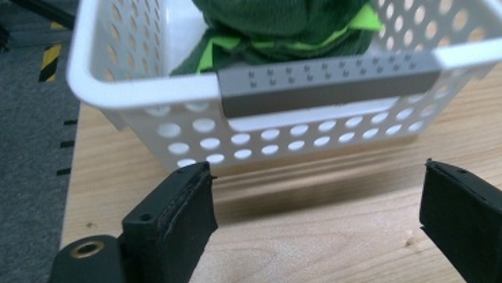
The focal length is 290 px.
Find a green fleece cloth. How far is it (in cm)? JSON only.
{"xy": [264, 30], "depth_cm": 14.9}
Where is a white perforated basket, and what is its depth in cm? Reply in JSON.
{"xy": [135, 35], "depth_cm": 15.7}
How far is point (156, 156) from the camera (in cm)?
13.3
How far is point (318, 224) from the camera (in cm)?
15.4
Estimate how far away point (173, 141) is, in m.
0.125
